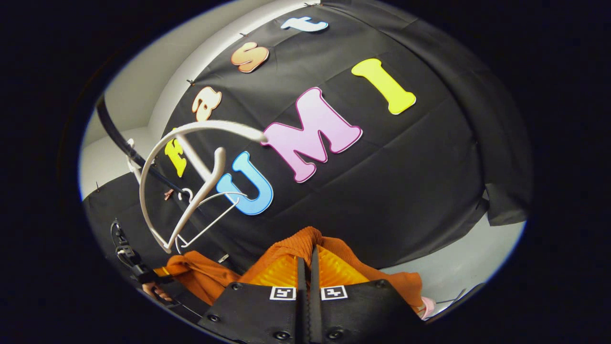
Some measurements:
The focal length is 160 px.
**Farther one, the point at (x=217, y=199) or the point at (x=243, y=151)?**
The point at (x=217, y=199).

**Estimate the camera's range to the point at (x=229, y=183).**
~27.9 inches.

**Is the distance from the camera to the point at (x=178, y=201) smaller than the distance from the camera to the point at (x=332, y=134)? Write 1 for yes and 0 for no.**
0

**Estimate the camera's range to the point at (x=329, y=201).**
~23.8 inches.

**What's the 3D distance the point at (x=229, y=183) to the point at (x=306, y=148)?**
~17.6 inches.

